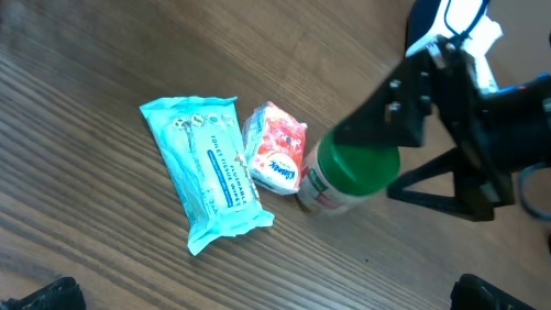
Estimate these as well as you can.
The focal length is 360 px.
**Question:** How far does the surface at 469,79 sit from the surface at 230,225?
**Answer:** 0.194 meters

**Question:** Of the surface at 378,93 and the surface at 433,269, which sits deeper in the scene?
**Answer:** the surface at 433,269

**Question:** Is the surface at 164,203 further back in the scene than the surface at 469,79? Return a boolean.
**Answer:** true

**Question:** Tell me if the surface at 230,225 is farther away than the surface at 359,285. Return a boolean.
**Answer:** false

**Question:** From the camera, how far is the surface at 348,188?
**Answer:** 0.293 meters

